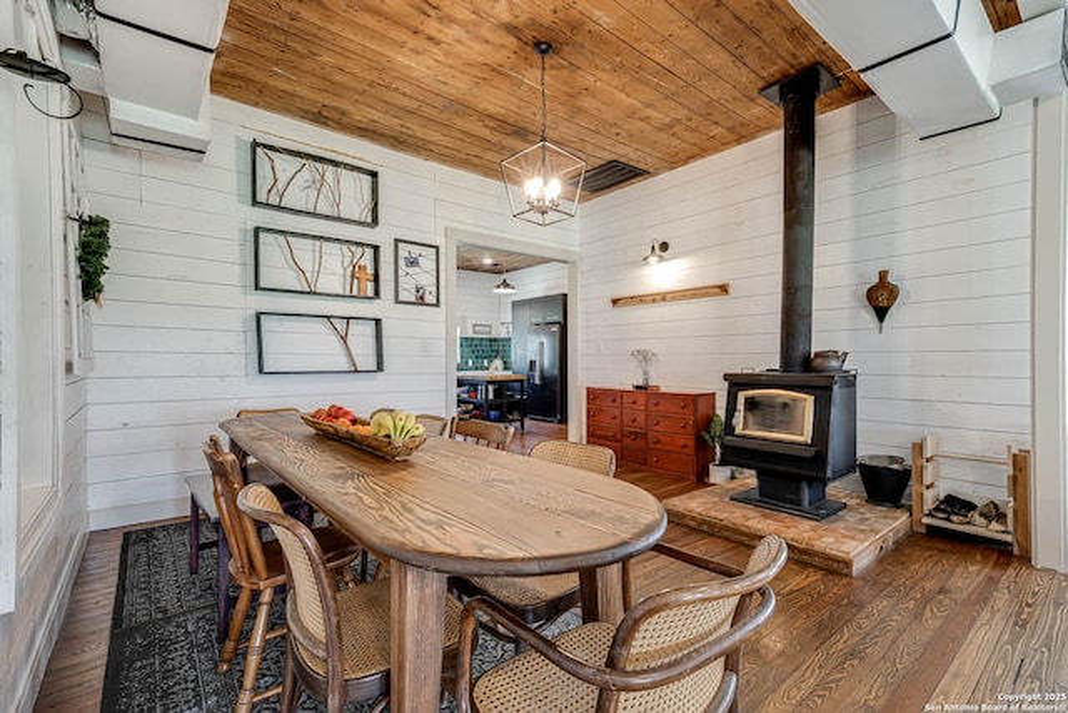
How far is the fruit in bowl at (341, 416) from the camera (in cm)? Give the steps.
Edge pixels: (310, 415), (365, 421)
Real size ≈ 24.2 cm
Size in the image = √((365 − 310)² + (421 − 415)²) = 55 px
Focal length ≈ 500 px
Depth = focal length × real size / size in the image = 500 × 24.2 / 55 = 220.0 cm
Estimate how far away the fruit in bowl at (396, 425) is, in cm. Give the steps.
Edge pixels: (370, 417), (424, 435)
Real size ≈ 19.7 cm
Size in the image = √((424 − 370)² + (435 − 417)²) = 57 px
Depth = focal length × real size / size in the image = 500 × 19.7 / 57 = 172.8 cm
